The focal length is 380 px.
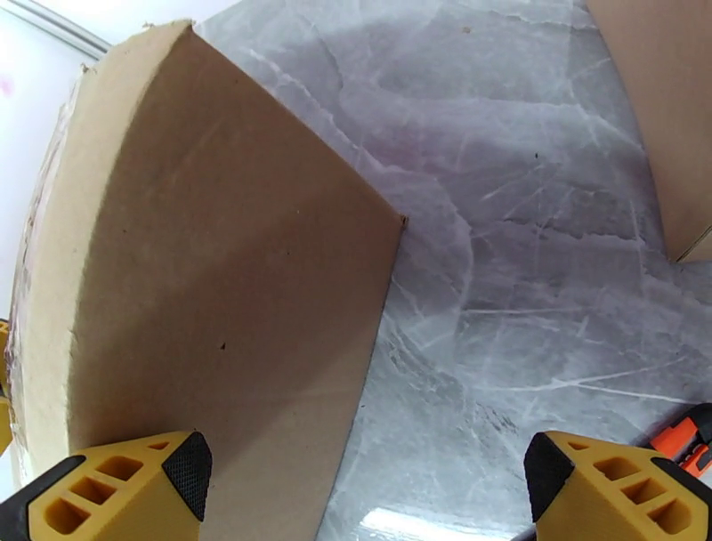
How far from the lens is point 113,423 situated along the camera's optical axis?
73 millimetres

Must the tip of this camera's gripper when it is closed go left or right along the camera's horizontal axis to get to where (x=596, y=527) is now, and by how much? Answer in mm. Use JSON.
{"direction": "right", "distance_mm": 46}

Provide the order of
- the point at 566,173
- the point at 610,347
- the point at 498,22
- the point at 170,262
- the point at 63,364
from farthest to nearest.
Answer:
the point at 498,22 → the point at 566,173 → the point at 610,347 → the point at 170,262 → the point at 63,364

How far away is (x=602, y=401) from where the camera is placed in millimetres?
145

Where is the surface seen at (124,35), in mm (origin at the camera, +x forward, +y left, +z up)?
(423, 411, 400)

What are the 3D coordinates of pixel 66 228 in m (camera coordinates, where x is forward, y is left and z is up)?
(0.070, 0.076, 0.011)

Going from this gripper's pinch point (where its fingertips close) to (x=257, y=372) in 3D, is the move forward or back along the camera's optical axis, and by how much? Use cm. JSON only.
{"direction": "forward", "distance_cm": 3.5}

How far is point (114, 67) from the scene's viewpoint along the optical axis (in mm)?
78

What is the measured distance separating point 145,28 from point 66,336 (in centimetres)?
61.1

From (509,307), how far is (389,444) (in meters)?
0.097

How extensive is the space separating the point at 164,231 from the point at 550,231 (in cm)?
17.0

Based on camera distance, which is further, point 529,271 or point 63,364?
point 529,271

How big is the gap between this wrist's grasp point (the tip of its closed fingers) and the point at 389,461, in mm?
111

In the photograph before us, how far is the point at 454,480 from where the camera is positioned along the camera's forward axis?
168 millimetres

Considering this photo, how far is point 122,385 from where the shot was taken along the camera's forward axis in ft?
0.249

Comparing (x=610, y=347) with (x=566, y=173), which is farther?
(x=566, y=173)

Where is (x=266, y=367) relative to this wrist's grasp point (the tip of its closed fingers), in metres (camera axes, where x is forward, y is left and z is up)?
(0.038, 0.038, 0.014)

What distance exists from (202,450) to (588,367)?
6.52 inches

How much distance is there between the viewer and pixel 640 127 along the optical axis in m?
0.152

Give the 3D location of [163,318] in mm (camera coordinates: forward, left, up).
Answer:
(87, 53, -13)

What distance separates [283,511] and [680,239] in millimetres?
226

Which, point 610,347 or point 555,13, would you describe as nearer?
point 610,347

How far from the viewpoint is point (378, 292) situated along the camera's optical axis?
19.8 centimetres

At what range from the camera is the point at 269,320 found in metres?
0.126

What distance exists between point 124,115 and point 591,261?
196 millimetres

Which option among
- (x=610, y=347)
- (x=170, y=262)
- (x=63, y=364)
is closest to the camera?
(x=63, y=364)

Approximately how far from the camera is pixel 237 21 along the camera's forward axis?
1.201 ft
